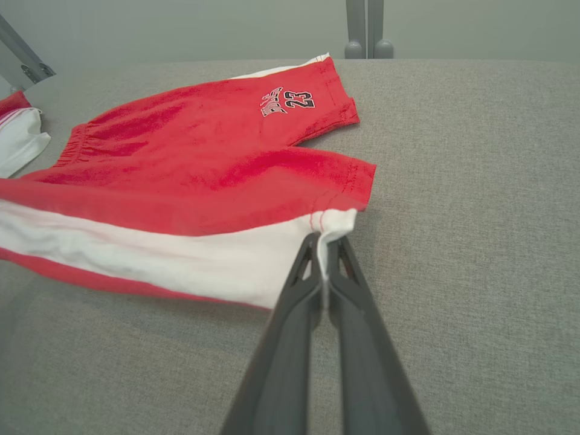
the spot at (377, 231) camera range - 241 millimeters
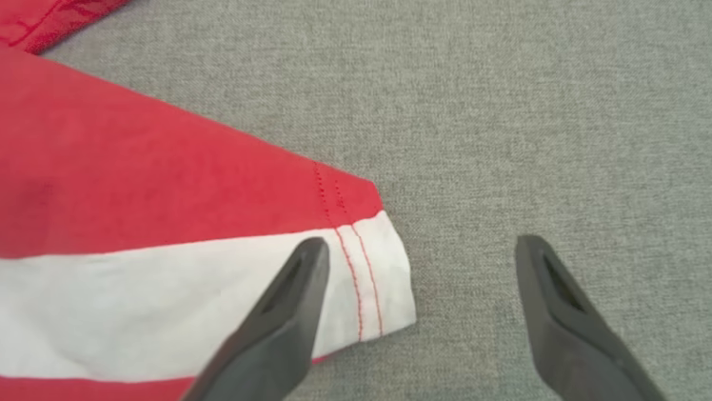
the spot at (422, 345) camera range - 150 millimeters
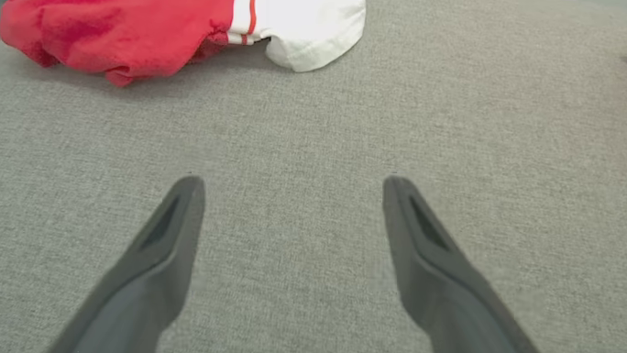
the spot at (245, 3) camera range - 297 millimeters
